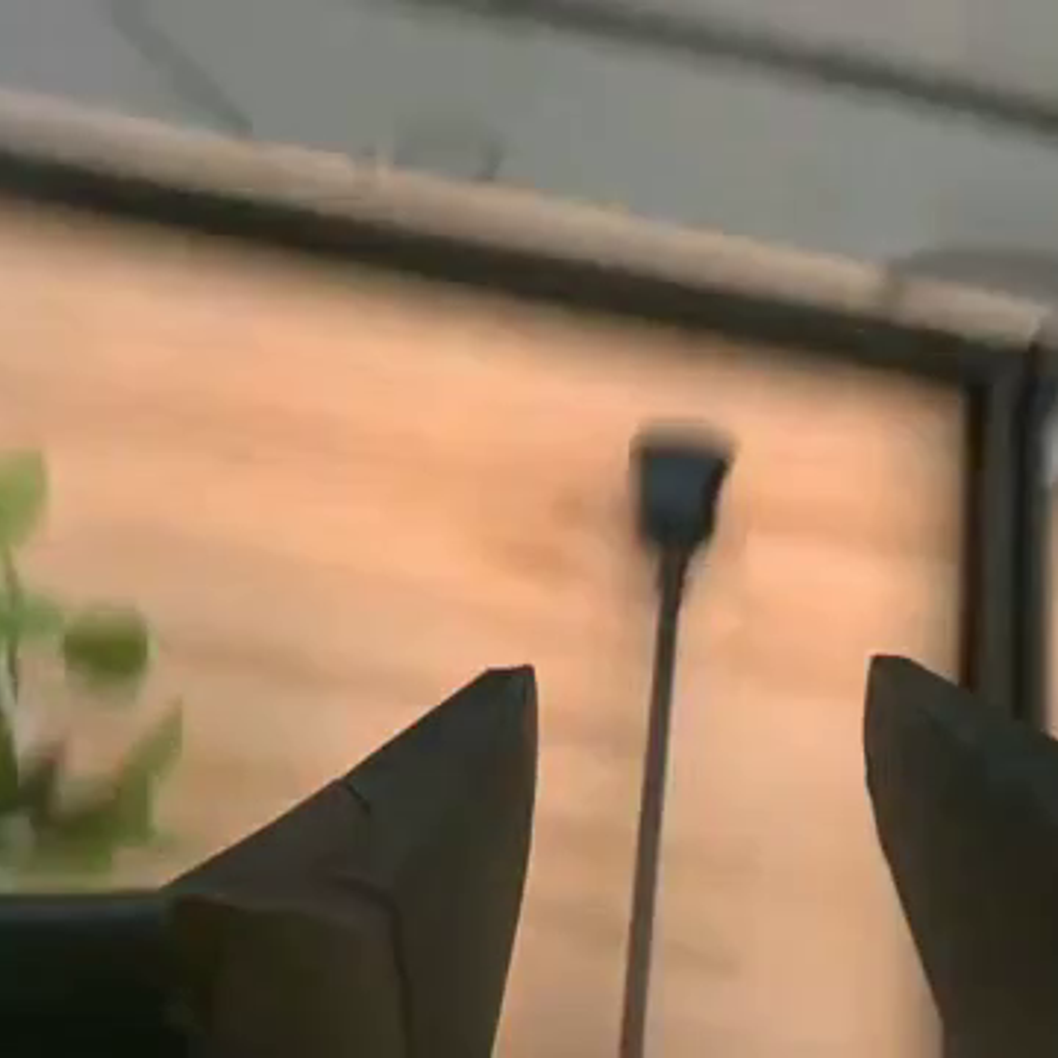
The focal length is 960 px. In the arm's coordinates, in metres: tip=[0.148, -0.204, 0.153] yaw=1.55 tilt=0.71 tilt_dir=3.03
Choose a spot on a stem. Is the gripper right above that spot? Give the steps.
Stem: at (653, 794)
Going straight down, the gripper lands at: (610, 805)
Offset right in the picture ≈ 0.012 m
Offset up in the picture ≈ 0.003 m
Picture right, in the arm's axes = (cos(yaw), sin(yaw)) = (cos(1.55), sin(1.55)) = (0.021, 1.000)
Picture up, in the arm's axes = (-sin(yaw), cos(yaw)) = (-1.000, 0.021)
Move = offset right × picture right + offset up × picture up = 0.012 × (0.021, 1.000) + 0.003 × (-1.000, 0.021) = (-0.003, 0.012) m
New position = tip + move = (0.148, -0.204) + (-0.003, 0.012) = (0.145, -0.192) m
Distance to move = √((-0.003)² + 0.012²) = 0.012 m
Lined up (within 0.02 m)? 0.012 < 0.02, so yes
